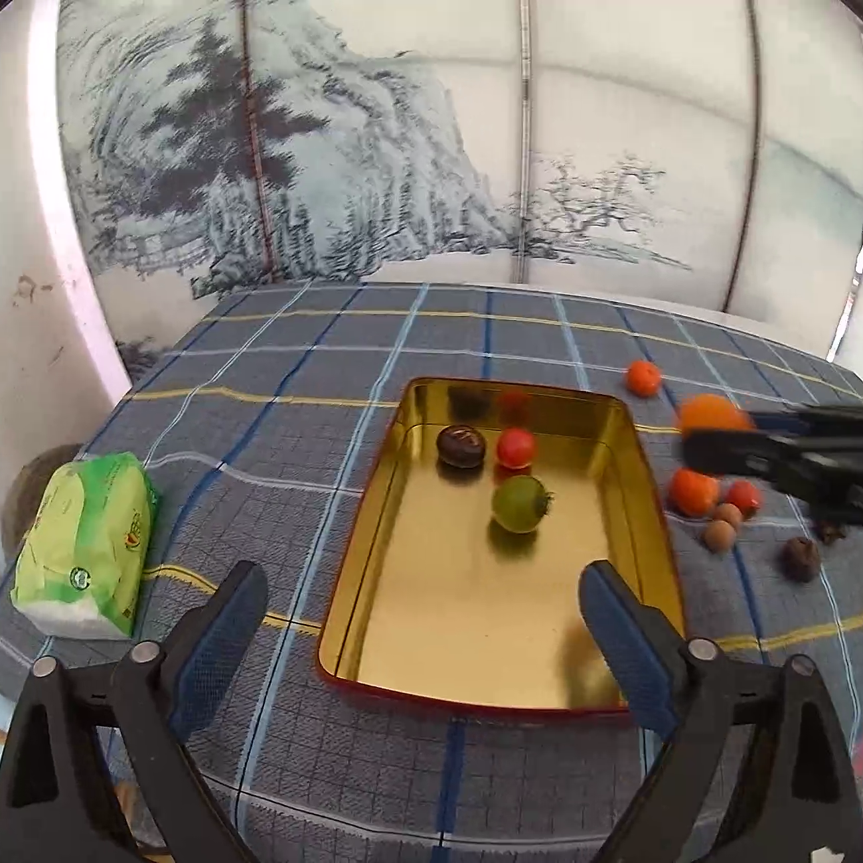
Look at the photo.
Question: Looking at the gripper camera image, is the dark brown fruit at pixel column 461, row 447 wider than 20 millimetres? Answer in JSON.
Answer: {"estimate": true}

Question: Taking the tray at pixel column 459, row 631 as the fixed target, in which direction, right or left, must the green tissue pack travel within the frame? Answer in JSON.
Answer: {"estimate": "right"}

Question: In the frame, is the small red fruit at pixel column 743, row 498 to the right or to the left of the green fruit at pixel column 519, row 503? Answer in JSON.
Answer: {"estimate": "right"}

